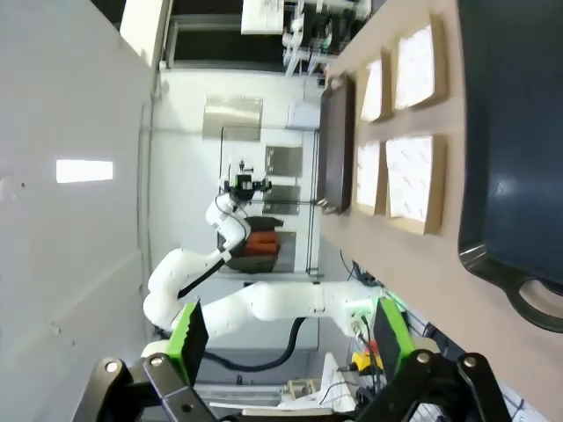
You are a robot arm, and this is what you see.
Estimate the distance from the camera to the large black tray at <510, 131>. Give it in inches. 10.6 in.
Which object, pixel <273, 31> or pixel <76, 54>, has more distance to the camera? Pixel <273, 31>.
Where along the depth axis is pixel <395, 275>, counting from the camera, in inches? 22.1 in.
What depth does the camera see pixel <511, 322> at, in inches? 10.6 in.
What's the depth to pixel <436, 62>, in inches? 15.2 in.
